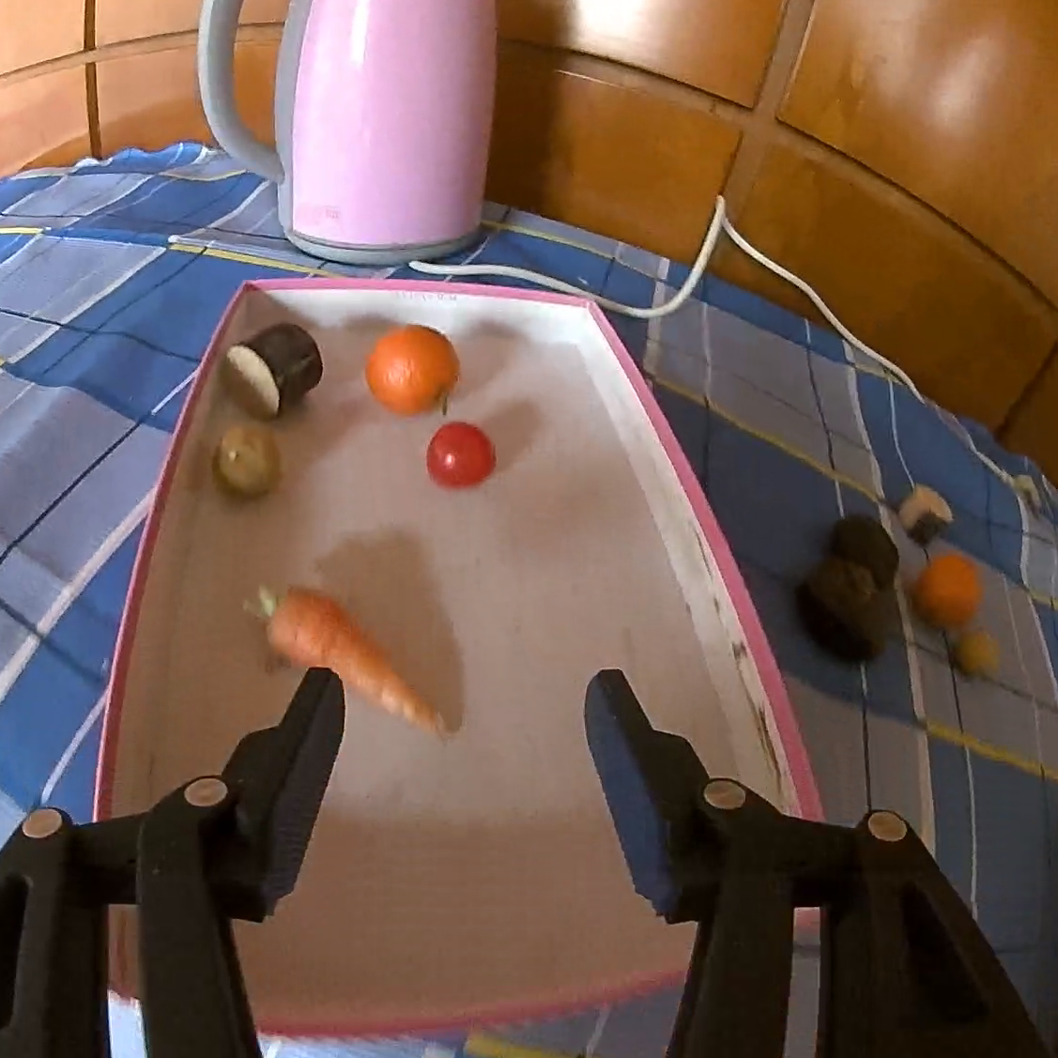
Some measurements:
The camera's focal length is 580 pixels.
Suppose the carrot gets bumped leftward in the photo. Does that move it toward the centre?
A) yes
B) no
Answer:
B)
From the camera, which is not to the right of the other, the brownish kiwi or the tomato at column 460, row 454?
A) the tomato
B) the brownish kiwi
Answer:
B)
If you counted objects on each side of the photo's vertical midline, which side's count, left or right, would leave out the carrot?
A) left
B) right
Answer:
B)
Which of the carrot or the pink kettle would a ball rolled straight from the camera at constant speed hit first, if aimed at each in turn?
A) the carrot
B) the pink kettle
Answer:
A)
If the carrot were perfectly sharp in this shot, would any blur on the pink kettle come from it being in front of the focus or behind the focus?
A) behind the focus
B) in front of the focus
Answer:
A)
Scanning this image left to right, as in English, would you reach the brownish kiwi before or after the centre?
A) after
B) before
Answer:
B)
